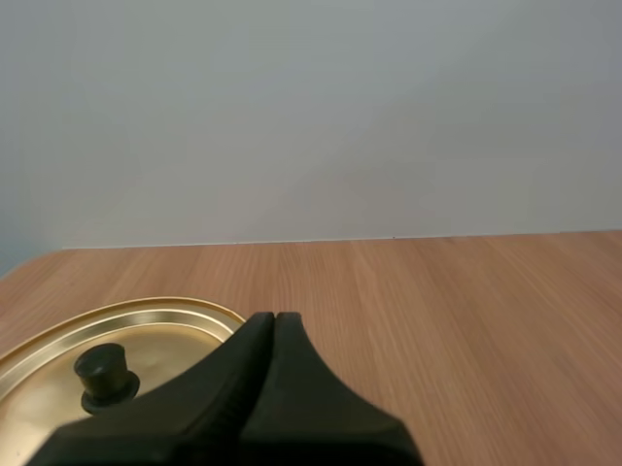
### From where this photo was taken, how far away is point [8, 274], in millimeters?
477 millimeters

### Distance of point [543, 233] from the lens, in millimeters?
504 millimeters

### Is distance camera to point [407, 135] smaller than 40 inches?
yes

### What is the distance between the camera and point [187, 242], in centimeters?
50.8 centimeters

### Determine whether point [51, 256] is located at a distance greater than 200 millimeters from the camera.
yes

